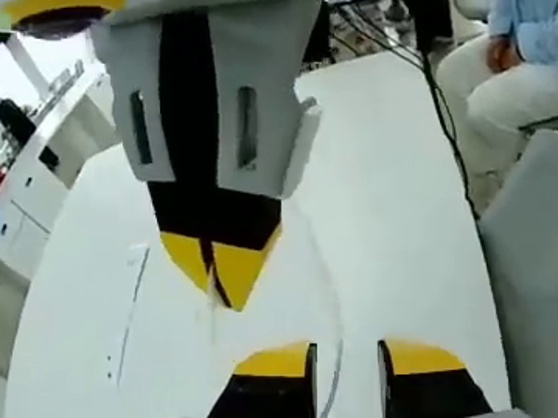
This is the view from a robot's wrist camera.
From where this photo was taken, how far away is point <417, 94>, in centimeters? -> 54.7 cm
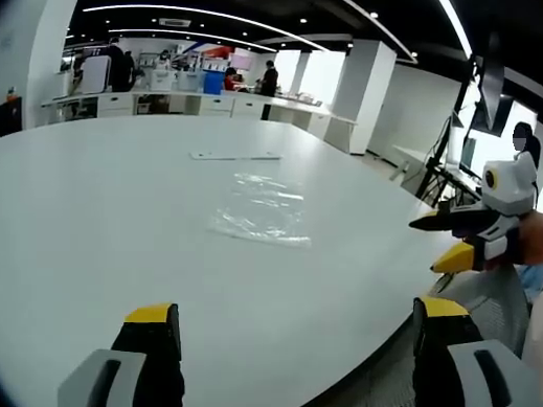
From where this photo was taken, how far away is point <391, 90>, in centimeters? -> 405.0 cm
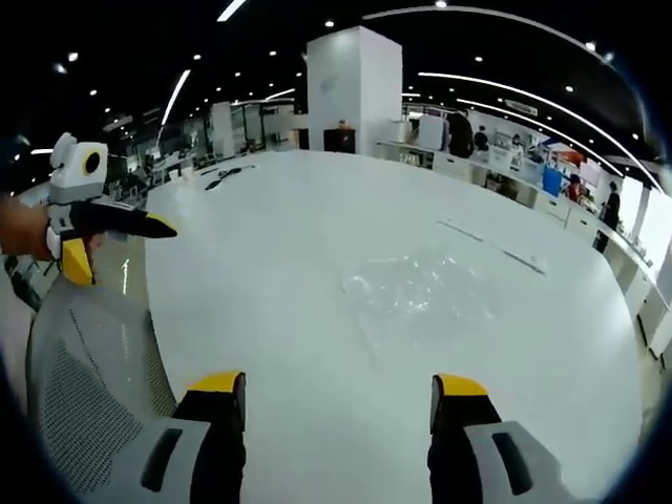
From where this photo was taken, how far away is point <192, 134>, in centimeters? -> 395.5 cm
